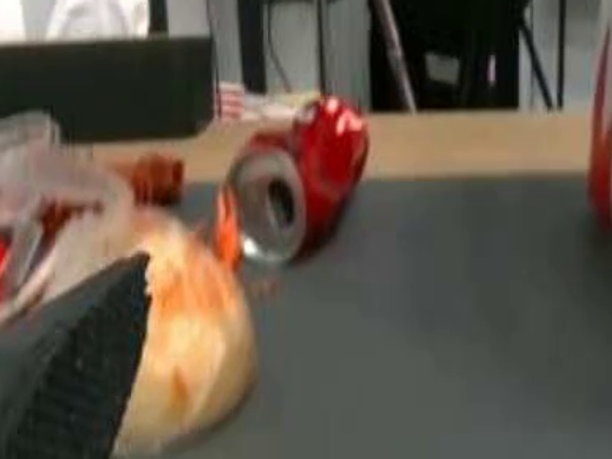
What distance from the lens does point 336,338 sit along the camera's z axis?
1.182 feet

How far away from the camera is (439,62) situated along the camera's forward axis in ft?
8.892

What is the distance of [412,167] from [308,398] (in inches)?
13.57

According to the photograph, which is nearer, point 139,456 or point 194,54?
point 139,456

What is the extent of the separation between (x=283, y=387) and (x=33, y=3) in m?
0.701

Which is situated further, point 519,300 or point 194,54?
point 194,54

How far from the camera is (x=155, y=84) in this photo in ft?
2.550

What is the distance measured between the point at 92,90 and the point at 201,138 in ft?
0.360

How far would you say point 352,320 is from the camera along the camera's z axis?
0.376 metres

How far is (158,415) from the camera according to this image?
11.19 inches

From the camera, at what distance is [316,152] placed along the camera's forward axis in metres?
0.504

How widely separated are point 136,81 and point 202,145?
8.3cm

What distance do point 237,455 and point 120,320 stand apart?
183 millimetres

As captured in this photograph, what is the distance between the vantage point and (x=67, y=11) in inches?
32.54

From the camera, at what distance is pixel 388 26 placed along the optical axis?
264.9 centimetres

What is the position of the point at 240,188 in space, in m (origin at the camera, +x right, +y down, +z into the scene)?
(-0.037, -0.017, 0.450)

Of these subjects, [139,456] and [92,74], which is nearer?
[139,456]

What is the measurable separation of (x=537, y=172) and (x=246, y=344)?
35.8 centimetres

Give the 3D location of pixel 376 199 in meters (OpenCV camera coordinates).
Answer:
(0.051, -0.015, 0.549)

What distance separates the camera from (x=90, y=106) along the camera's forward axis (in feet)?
2.589

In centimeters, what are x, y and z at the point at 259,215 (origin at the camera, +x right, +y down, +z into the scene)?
(-2.6, -0.5, 45.6)
